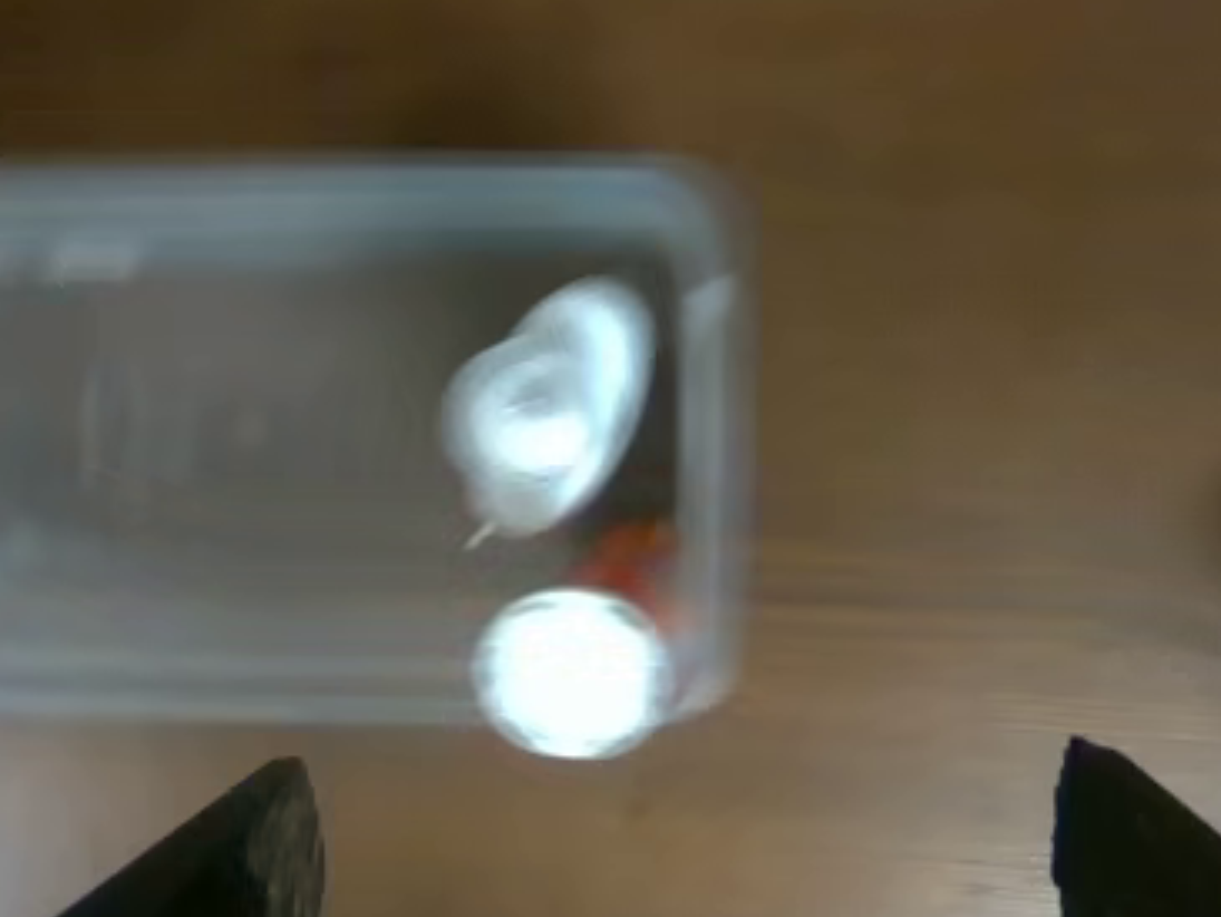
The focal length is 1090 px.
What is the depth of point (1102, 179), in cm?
31.5
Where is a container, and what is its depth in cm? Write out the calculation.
Pixel: (21, 470)
Opposite edges: (167, 169), (167, 714)
Apparent size = 714 − 169 = 545 px
Physical size ≈ 17.6 cm
Depth = focal length × physical size / apparent size = 1090 × 17.6 / 545 = 35.2 cm
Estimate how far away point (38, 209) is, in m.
0.341
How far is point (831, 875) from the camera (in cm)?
34.1
